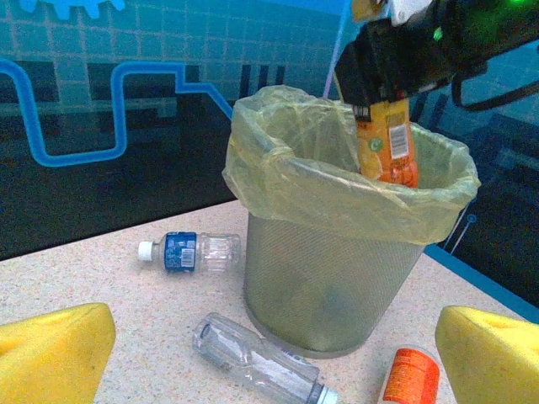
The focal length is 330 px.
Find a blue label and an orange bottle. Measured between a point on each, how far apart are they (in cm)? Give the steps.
Blue label: at (180, 243), depth ≈ 50.8 cm
Orange bottle: at (384, 130), depth ≈ 30.8 cm
Difference in the image plane ≈ 27.9 cm
Depth difference = 50.8 − 30.8 = 20.0 cm
Total distance = √(difference in the image plane² + depth difference²) = √(27.9² + 20.0²) = 34.3 cm
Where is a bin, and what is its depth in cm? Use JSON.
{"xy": [338, 237], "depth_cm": 32.1}
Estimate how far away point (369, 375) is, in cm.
43.4
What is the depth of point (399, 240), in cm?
30.8
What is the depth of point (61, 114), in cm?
46.3
